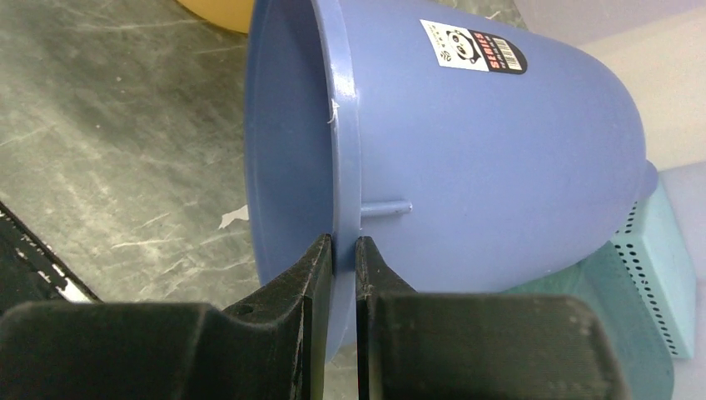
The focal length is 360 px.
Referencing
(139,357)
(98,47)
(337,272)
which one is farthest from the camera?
(98,47)

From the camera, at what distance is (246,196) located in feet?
1.126

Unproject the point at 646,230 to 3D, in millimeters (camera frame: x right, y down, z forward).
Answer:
(430, 48, 535)

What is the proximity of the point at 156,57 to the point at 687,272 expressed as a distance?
0.885 meters

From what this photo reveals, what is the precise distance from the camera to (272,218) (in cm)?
30.6

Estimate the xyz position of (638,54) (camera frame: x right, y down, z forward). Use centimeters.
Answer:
(43.3, -22.3, 55.4)

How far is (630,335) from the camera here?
0.578 meters

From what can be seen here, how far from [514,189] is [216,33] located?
0.314 meters

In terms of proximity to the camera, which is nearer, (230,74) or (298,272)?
(298,272)

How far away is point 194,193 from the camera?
1.055 feet

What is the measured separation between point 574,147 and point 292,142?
211 mm

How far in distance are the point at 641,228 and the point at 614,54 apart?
10.93 inches

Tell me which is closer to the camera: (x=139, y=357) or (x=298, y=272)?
(x=139, y=357)

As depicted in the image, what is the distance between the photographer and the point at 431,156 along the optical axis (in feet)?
0.522

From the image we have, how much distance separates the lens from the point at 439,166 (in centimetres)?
16.1

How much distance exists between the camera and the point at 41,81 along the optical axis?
0.276 metres

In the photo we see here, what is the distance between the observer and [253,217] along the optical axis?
0.309 m

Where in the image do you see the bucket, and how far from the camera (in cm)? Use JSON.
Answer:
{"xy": [499, 158], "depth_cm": 17.7}
